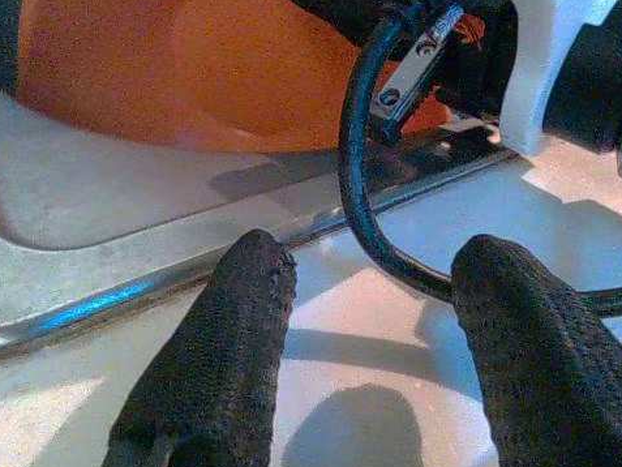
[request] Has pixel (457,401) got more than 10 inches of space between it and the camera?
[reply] no
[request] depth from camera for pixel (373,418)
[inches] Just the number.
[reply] 4.6
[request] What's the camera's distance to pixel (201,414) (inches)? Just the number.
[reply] 2.4
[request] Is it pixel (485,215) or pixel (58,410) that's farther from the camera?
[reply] pixel (485,215)
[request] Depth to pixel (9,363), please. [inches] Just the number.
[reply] 4.4
